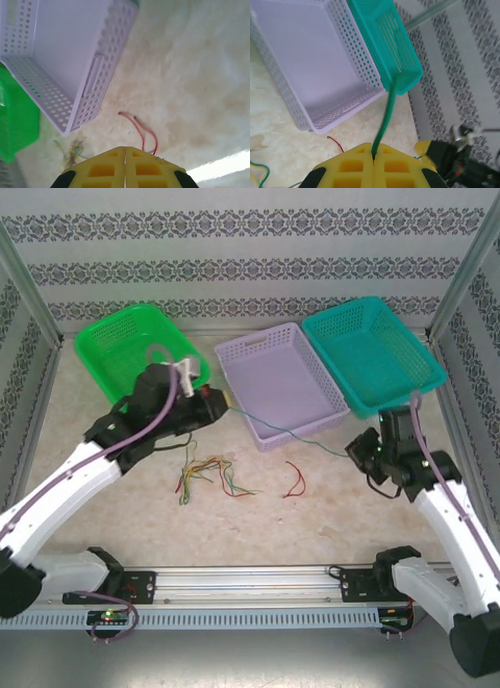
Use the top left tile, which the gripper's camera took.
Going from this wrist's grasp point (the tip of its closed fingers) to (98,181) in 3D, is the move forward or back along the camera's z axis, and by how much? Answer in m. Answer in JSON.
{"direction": "back", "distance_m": 0.035}

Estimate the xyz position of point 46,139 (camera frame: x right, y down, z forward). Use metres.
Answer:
(-0.256, 0.142, 0.498)

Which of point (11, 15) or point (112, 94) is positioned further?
point (11, 15)

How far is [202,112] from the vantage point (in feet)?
0.694

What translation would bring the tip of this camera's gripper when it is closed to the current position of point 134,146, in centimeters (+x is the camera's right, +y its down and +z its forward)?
(1.7, 6.0, 19.8)

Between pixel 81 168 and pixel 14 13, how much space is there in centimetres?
47.3

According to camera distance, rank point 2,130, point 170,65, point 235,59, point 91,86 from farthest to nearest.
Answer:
point 2,130, point 91,86, point 170,65, point 235,59

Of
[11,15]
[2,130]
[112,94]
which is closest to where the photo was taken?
[112,94]

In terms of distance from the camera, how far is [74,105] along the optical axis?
24.4cm

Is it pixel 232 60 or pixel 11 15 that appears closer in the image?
pixel 232 60

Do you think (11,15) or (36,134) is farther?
(36,134)

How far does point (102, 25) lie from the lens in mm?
187

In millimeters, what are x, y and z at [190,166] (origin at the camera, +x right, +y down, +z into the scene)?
(99, 108, 233)

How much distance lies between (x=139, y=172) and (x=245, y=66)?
184 mm

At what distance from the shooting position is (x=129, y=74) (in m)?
0.274

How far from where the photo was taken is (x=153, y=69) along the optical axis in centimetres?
24.6

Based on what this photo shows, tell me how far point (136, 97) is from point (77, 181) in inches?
8.63

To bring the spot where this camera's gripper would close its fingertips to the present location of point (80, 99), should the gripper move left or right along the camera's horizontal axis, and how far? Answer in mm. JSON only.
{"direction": "left", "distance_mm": 69}

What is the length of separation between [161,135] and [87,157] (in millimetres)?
218

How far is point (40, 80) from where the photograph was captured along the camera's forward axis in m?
0.388

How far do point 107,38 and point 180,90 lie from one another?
5.11 inches

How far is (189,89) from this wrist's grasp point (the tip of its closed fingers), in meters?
0.160

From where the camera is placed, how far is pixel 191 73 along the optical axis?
0.699ft

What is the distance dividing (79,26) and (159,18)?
18.0 centimetres

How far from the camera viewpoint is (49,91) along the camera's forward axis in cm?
36.3

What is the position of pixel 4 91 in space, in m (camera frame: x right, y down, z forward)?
(-0.303, -0.010, 0.382)

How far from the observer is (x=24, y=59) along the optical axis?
44.4 centimetres
